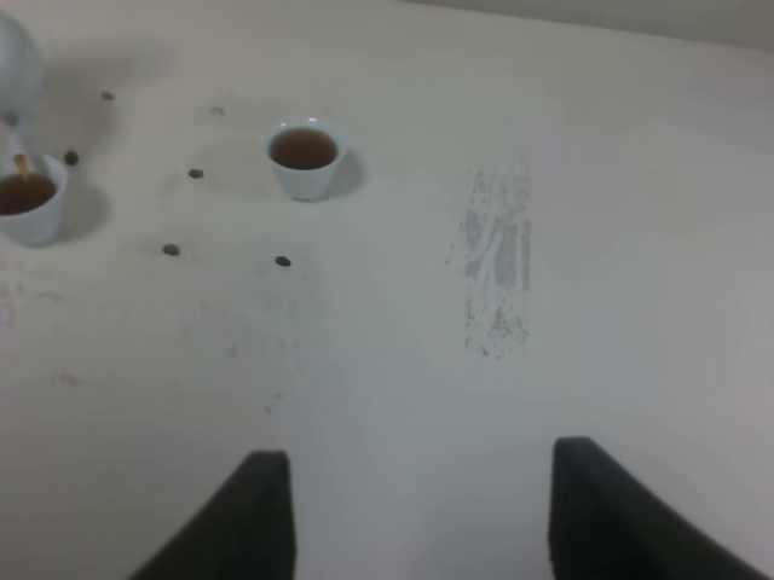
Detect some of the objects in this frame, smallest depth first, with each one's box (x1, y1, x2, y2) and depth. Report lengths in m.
1. white cup: [0, 156, 68, 246]; 0.435 m
2. white cup: [264, 117, 347, 201]; 0.467 m

